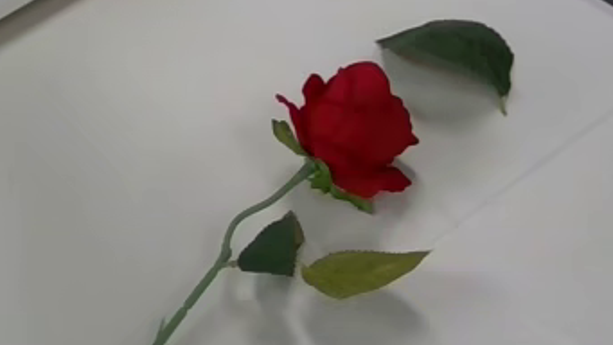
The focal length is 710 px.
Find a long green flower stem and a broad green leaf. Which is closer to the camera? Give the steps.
Long green flower stem: at (166, 329), depth ≈ 43.9 cm
Broad green leaf: at (337, 274), depth ≈ 38.4 cm
Compare the depths: 38.4 < 43.9
Closer: broad green leaf
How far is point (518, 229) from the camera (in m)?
0.41
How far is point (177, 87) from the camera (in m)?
0.58
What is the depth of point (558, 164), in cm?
43.3
